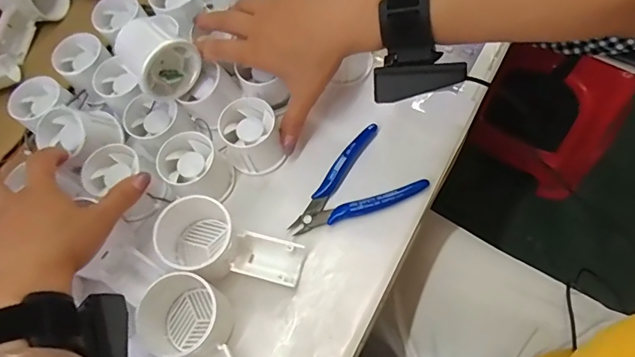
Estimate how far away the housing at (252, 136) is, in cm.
40.1
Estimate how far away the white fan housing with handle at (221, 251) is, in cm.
36.4
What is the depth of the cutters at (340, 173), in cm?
38.9
